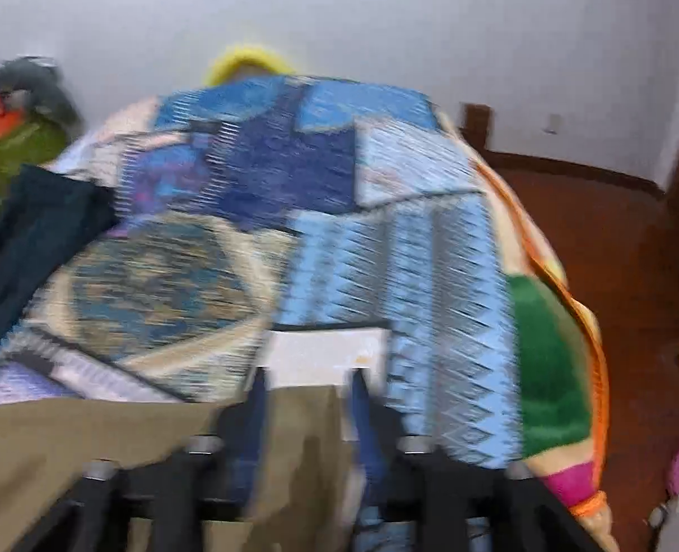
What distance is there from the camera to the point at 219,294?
0.28 m

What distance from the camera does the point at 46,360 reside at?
0.681ft

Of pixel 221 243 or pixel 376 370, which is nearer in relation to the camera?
pixel 376 370

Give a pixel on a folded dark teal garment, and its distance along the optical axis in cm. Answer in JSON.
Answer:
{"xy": [18, 255], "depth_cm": 30.9}

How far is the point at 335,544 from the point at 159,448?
0.355ft

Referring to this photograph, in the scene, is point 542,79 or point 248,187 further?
point 542,79

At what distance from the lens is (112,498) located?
5.3cm

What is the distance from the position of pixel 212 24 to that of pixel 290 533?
4.709ft

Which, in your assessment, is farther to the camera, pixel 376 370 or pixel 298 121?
pixel 298 121

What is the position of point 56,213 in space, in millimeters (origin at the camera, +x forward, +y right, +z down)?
(345, -375, -92)

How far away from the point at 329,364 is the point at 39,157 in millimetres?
1662

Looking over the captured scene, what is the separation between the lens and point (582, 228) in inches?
46.49

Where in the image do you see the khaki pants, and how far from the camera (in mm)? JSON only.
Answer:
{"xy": [305, 445], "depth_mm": 161}

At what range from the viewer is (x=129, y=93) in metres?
1.14

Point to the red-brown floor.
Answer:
(612, 237)

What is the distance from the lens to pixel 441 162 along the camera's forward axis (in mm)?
349

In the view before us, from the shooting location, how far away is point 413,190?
333 millimetres

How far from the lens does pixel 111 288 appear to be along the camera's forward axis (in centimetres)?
25.1

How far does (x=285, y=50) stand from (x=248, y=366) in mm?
1251

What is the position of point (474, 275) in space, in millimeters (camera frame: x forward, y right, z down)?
(251, 103, -2)
